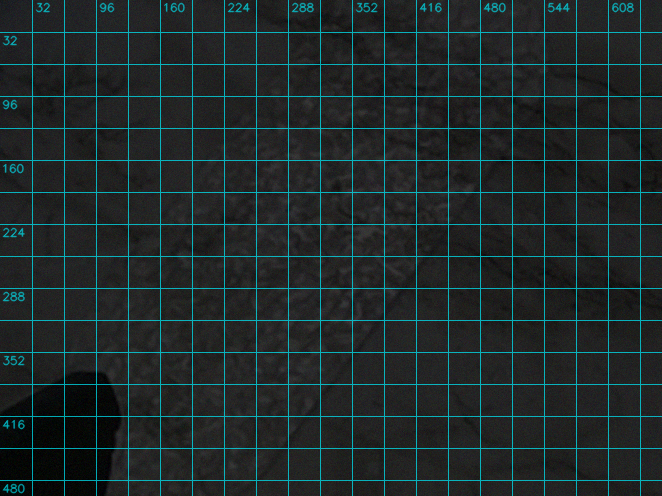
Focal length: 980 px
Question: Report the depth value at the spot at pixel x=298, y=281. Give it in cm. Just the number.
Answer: 43.7

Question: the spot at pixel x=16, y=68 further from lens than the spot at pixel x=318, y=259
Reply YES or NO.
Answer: YES

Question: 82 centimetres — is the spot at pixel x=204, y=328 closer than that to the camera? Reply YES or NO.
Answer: YES

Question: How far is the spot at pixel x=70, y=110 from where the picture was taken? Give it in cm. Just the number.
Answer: 50.4

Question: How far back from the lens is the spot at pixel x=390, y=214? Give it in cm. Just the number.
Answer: 43.3

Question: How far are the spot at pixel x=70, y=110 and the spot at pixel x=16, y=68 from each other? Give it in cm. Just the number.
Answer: 4.5

